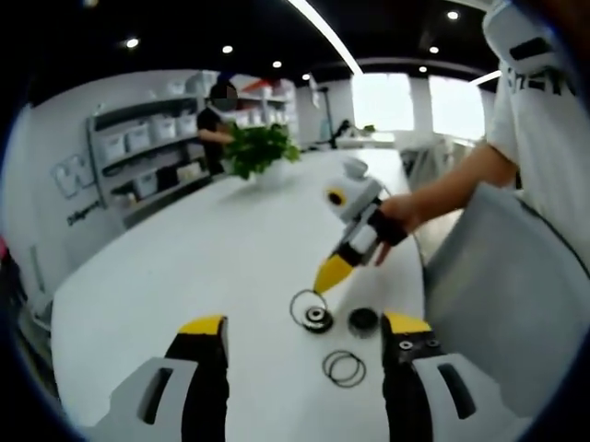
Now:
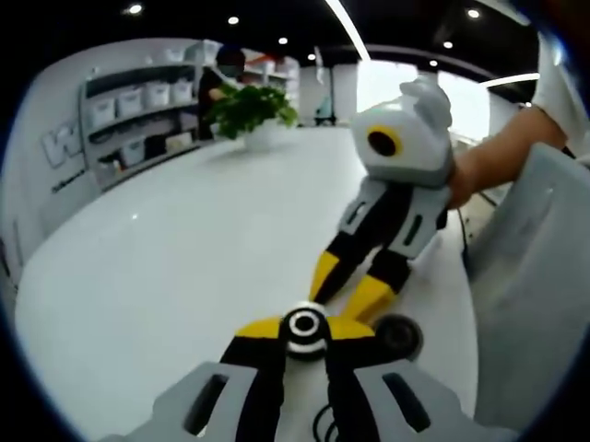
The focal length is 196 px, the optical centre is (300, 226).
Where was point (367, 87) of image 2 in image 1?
[362, 101]
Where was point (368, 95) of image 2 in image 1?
[364, 110]
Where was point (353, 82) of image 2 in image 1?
[349, 98]
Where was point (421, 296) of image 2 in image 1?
[384, 295]
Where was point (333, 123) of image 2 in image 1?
[333, 146]
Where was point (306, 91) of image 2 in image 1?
[304, 111]
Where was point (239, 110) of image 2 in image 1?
[249, 154]
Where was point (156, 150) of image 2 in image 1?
[168, 183]
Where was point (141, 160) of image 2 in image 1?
[155, 192]
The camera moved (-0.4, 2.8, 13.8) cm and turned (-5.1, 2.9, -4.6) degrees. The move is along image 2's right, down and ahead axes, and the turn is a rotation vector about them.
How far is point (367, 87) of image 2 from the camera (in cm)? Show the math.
In image 1: (362, 101)
Lens distortion: too large to triangulate
Depth by eye ≈ 377.9 cm
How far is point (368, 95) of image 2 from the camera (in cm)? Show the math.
In image 1: (364, 110)
Lens distortion: too large to triangulate
Depth by eye ≈ 388.5 cm
